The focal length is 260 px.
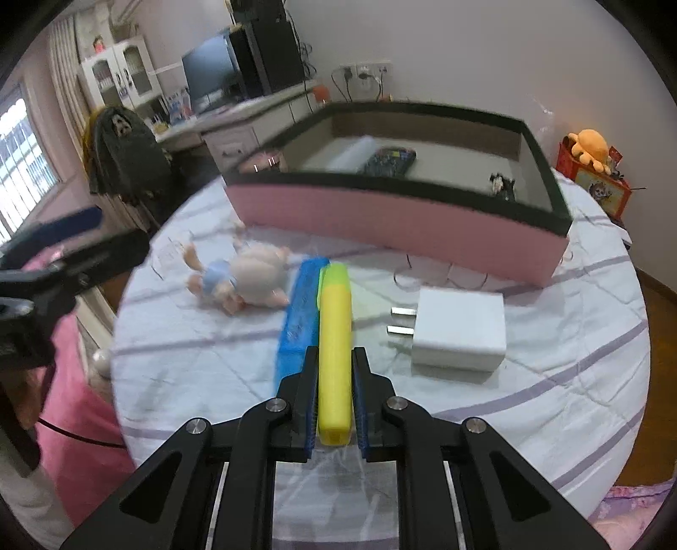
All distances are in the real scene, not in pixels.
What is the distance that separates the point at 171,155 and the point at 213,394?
1450mm

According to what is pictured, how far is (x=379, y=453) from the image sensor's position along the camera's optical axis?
0.064m

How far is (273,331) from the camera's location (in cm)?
16.4

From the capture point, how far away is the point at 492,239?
140 millimetres

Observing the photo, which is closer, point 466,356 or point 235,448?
point 235,448

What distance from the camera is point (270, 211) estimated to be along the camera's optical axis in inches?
8.69

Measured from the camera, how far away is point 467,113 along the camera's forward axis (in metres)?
0.248

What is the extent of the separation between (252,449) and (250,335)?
0.113 meters

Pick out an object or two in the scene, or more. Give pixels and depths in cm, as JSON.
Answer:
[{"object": "yellow highlighter", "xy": [334, 337], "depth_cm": 11.4}, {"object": "white charger", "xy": [460, 334], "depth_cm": 11.7}, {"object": "blue bar", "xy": [297, 312], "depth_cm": 14.5}, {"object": "box", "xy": [398, 219], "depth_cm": 16.7}]

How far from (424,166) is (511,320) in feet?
0.654

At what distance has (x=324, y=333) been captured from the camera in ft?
0.384

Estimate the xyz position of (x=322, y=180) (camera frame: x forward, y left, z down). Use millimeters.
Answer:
(172, 8, -76)

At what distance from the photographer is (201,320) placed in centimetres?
17.9

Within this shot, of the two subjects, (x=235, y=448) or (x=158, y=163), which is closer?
(x=235, y=448)

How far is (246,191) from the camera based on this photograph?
0.703ft

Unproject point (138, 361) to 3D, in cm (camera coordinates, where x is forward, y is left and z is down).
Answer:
(16.3, 15.9, 5.9)

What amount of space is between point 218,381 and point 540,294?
22.0 centimetres

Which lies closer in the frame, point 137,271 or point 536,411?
point 536,411
